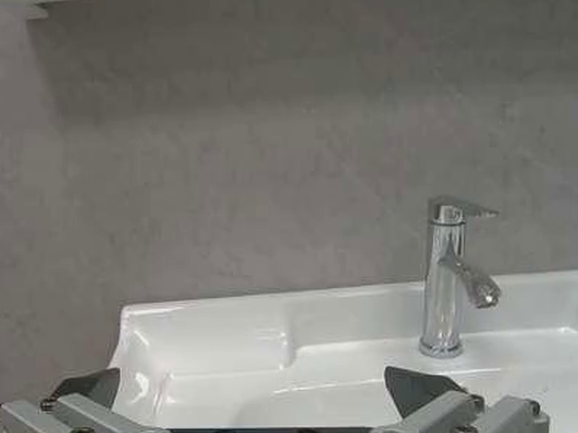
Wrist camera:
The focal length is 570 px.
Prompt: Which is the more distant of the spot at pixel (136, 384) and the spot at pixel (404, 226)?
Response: the spot at pixel (404, 226)

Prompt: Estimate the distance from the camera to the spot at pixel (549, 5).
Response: 28.0 in

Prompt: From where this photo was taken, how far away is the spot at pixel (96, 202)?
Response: 27.5 in

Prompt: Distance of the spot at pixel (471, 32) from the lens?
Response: 27.9 in

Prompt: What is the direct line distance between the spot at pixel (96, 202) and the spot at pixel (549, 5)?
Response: 23.2 in

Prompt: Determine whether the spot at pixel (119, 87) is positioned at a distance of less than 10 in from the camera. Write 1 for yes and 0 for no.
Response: 0

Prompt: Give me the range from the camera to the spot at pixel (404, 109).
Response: 28.3 in

